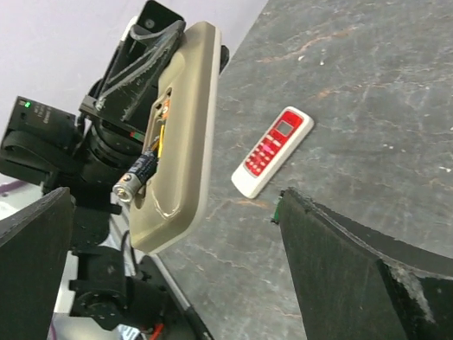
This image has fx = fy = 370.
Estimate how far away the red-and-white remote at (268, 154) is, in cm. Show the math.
Actual size ≈ 13.2 cm
Endpoints: (239, 190), (303, 112)
Size in pixels = √((303 − 239)² + (190 − 112)²) = 101 px
Distance from the camera = focal length × actual size ÷ size in pixels = 370 × 13.2 ÷ 101 = 48.4 cm
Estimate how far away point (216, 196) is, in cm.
56.5
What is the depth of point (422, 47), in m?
0.41
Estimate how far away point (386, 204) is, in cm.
36.2
